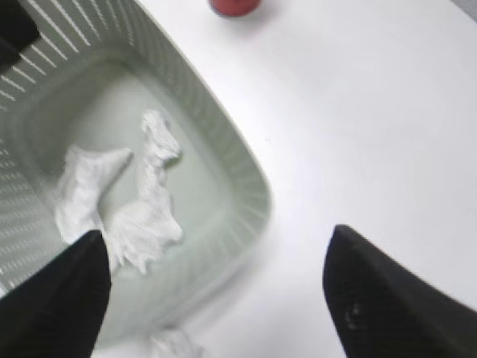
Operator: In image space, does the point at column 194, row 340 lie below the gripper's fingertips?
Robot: yep
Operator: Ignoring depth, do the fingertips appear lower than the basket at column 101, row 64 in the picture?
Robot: yep
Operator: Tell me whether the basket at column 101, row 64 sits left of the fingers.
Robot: yep
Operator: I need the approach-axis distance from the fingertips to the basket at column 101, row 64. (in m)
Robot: 0.283
